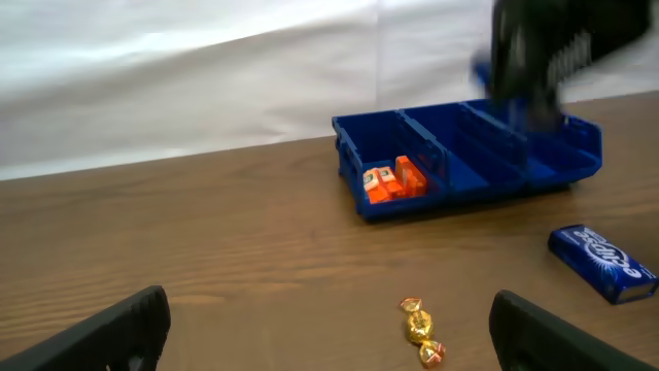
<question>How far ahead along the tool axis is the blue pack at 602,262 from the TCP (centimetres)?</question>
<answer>~17.1 centimetres.</answer>
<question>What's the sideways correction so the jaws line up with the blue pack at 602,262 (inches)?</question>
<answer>9.1 inches right.</answer>
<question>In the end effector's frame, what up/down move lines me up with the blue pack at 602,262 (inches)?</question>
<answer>4.4 inches down.</answer>
